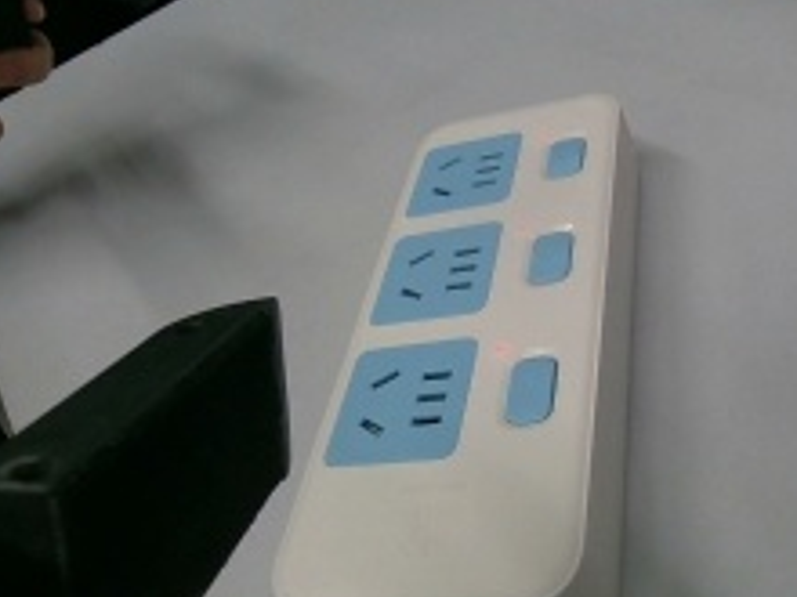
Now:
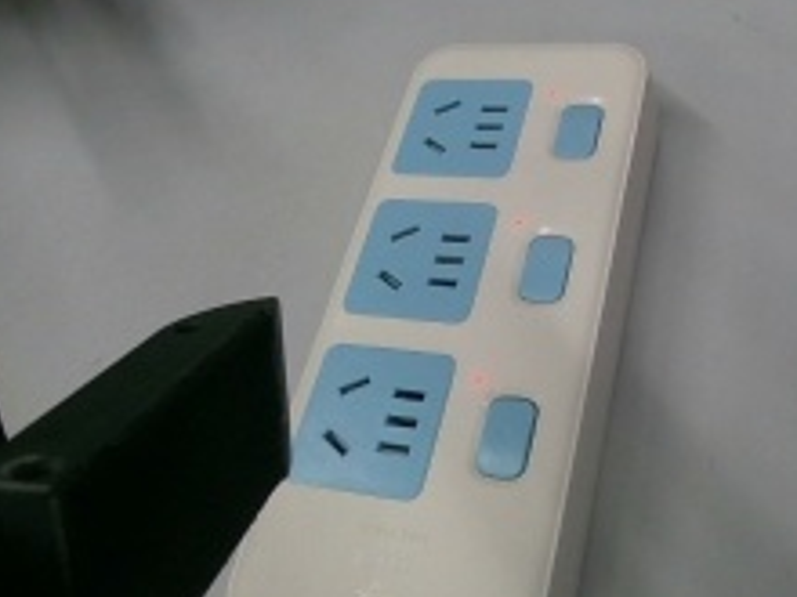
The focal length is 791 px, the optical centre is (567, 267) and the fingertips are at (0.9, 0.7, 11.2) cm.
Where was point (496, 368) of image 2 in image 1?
[515, 339]
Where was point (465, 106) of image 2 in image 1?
[465, 160]
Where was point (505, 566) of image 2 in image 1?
[542, 492]
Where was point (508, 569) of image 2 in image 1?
[546, 494]
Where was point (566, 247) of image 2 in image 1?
[567, 239]
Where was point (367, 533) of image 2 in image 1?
[407, 493]
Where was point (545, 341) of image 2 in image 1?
[557, 311]
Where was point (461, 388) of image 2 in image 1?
[485, 361]
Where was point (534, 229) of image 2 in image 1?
[536, 232]
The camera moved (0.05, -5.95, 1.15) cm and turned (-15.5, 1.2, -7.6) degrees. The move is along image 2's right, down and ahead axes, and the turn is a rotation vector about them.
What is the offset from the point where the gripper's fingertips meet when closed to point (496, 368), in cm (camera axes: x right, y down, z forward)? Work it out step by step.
Match in image 1: (515, 339)
Lens distortion: small
Corrected for the turn = (515, 339) rotated by (15.5, -1.2, 7.6) degrees = (503, 115)
Disparity in y = 115 - 368 = -253 px
Pixels from centre = 115 - 267 = -152 px
Depth = (focal length * move down - pixels from centre * move ahead) / disparity = (791 * (-5.95) - (-152) * 1.15) / (-253) = (-4706.45 - (-174.8)) / (-253) = -4531.65 / (-253) = 17.9 cm
Right of the camera = (x - centre x) * depth / focal length = (496 - 567) * 17.9 / 791 = -1.6 cm
Down from the camera = (y - centre y) * depth / focal length = (368 - 267) * 17.9 / 791 = 2.3 cm
From the fingertips = (right, down, depth) - fingertips = (-1.6, 2.3, 17.9) - (0.9, 0.7, 11.2) = (-2.5, 1.6, 6.7) cm
Would closing now pinch that exact spot? no
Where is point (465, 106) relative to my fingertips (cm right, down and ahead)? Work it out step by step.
Match in image 1: (465, 160)
Lens distortion: small
Corrected for the turn = (465, 160) rotated by (15.5, -1.2, 7.6) degrees = (470, -87)
Disparity in y = -87 - 106 = -193 px
Pixels from centre = -87 - 267 = -354 px
Depth = (focal length * move down - pixels from centre * move ahead) / disparity = (791 * (-5.95) - (-354) * 1.15) / (-193) = (-4706.45 - (-407.1)) / (-193) = -4299.35 / (-193) = 22.3 cm
Right of the camera = (x - centre x) * depth / focal length = (465 - 567) * 22.3 / 791 = -2.9 cm
Down from the camera = (y - centre y) * depth / focal length = (106 - 267) * 22.3 / 791 = -4.5 cm
From the fingertips = (right, down, depth) - fingertips = (-2.9, -4.5, 22.3) - (0.9, 0.7, 11.2) = (-3.8, -5.2, 11.1) cm
Would closing now pinch that exact spot? no
